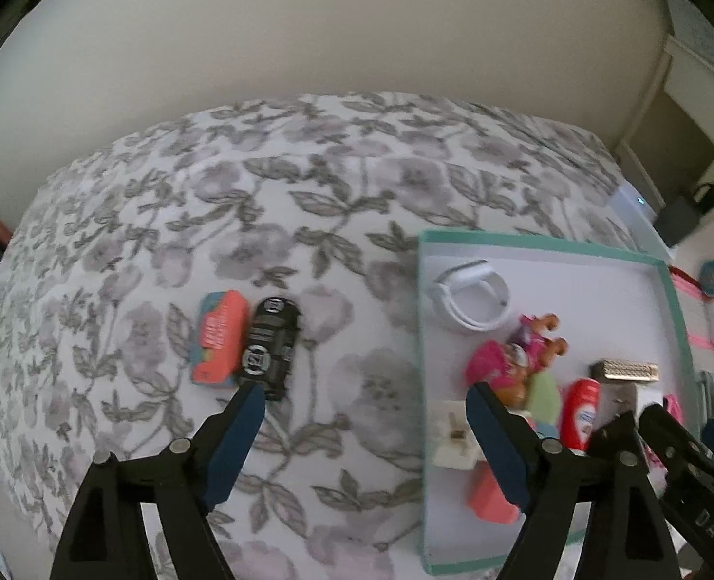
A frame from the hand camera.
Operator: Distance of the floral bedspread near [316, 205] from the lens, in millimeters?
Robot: 263 millimeters
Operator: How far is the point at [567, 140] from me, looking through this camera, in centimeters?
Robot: 32.1 centimeters
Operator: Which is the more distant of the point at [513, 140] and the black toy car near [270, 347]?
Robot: The point at [513, 140]
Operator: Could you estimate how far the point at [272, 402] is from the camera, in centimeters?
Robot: 18.9 centimeters
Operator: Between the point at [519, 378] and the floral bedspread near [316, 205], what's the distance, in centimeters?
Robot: 21.5 centimeters
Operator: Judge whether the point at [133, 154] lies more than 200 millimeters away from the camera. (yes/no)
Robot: Yes
